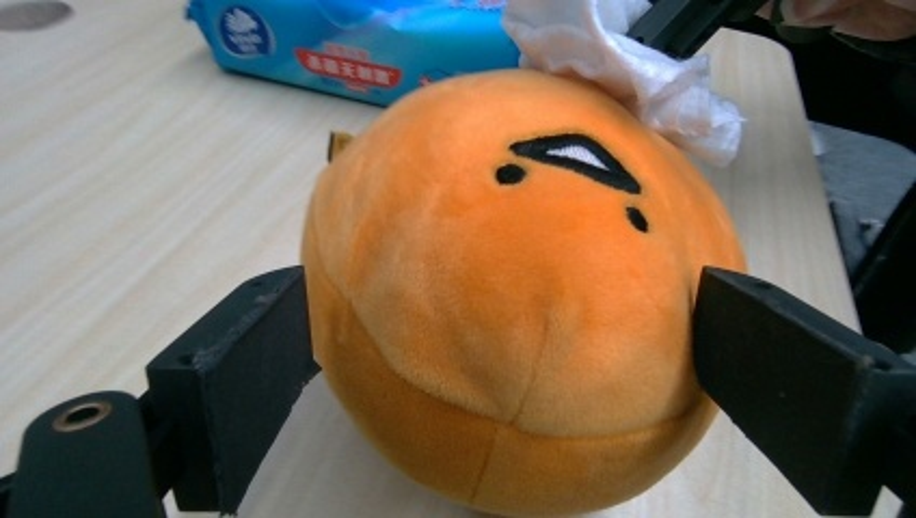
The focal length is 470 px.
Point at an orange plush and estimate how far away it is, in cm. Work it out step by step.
Location: (517, 225)
Endpoints: (303, 251), (689, 325)
Apparent span = sqrt((689 - 303)**2 + (325 - 251)**2) = 393 px
Real span ~ 7.8 cm
Distance = focal length * real span / apparent span = 470 * 7.8 / 393 = 9.3 cm
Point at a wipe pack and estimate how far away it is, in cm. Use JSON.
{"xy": [357, 48], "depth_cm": 24.6}
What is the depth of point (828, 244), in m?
0.236
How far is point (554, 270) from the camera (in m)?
0.091
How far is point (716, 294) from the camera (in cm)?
8.5
